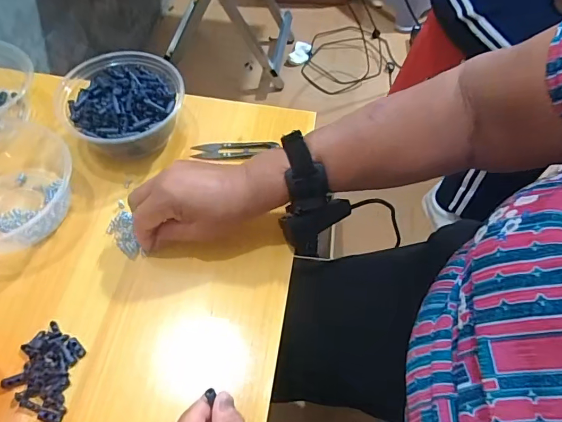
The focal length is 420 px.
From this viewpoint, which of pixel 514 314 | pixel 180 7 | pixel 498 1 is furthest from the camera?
pixel 180 7

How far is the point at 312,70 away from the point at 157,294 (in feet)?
3.340

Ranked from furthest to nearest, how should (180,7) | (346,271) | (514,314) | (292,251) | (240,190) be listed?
(180,7) → (346,271) → (292,251) → (240,190) → (514,314)

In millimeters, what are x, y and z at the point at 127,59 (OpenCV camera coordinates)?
(-175, -173, 475)

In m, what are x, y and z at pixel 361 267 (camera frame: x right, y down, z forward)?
(0.090, 0.063, 0.467)

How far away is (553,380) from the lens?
0.698 feet

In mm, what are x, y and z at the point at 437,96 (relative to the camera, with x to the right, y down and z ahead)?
(130, -94, 345)

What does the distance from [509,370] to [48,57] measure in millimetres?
962

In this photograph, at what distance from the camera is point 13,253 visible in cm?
40.9

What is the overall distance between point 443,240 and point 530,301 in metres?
0.229

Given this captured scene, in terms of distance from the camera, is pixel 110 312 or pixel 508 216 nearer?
pixel 508 216

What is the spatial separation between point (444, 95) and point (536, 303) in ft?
0.615

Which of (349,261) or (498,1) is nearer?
(349,261)

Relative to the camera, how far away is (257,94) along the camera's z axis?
1.229 m

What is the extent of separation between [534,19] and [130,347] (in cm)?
75.0

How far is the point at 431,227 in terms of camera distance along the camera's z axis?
101.1cm

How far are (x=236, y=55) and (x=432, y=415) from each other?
1.161 meters

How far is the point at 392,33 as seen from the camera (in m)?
1.324

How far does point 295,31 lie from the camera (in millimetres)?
1280

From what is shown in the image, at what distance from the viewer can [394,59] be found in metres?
1.265

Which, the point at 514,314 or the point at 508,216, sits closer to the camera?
the point at 514,314

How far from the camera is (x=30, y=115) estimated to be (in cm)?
50.7

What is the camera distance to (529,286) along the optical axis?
227 millimetres
